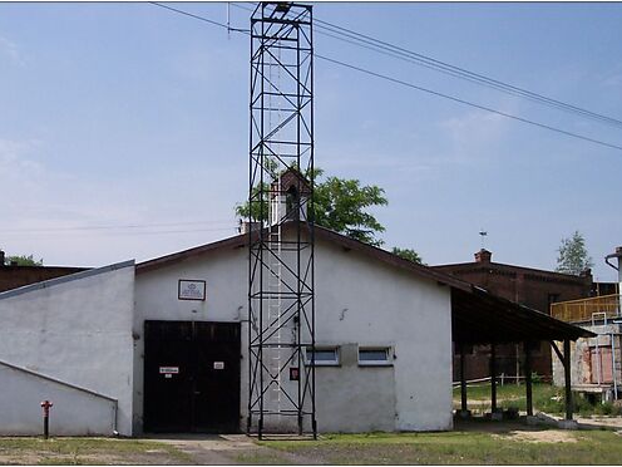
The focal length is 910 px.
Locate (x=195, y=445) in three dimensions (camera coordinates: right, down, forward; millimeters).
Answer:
(-2384, 4344, 18663)

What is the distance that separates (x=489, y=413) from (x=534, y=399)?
309 inches

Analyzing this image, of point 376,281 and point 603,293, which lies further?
point 603,293

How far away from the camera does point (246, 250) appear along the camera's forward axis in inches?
892

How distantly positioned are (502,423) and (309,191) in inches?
343

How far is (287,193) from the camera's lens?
24.6 m

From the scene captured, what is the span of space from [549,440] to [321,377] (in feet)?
18.6

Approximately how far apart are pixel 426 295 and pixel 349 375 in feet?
9.84

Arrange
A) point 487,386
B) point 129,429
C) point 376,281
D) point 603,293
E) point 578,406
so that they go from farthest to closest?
point 603,293 > point 487,386 > point 578,406 > point 376,281 > point 129,429

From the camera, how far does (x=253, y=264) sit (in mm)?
22668

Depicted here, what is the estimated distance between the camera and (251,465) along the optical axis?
1493 cm

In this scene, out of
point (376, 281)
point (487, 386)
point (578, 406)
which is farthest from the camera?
point (487, 386)

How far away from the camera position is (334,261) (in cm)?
2342

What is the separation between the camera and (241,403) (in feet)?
72.8

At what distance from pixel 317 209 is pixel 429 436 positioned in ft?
124

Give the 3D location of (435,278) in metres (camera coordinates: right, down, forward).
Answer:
(3.24, 1.16, 23.78)

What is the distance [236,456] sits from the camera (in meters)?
16.5

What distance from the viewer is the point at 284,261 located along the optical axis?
22865 millimetres

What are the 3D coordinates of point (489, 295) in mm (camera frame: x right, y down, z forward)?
(4647, 1615, 23893)

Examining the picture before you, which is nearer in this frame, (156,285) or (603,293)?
(156,285)

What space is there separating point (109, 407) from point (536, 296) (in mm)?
41245

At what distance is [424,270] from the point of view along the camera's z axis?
929 inches

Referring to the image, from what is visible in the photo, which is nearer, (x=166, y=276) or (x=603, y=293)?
(x=166, y=276)
